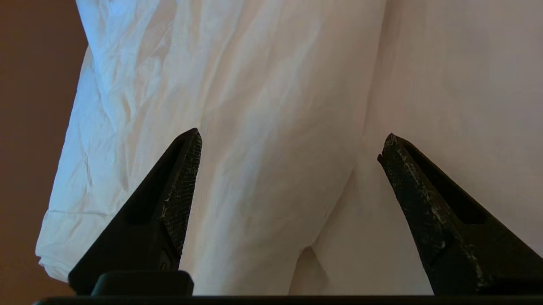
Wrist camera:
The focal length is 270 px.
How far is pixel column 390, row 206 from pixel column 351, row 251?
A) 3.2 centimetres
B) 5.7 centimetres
A)

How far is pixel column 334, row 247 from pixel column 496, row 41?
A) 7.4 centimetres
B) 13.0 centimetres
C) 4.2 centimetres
B)

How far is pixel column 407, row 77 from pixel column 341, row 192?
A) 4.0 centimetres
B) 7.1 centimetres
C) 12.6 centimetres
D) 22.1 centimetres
B)

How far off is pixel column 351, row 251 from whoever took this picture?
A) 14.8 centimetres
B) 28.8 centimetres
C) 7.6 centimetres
A)

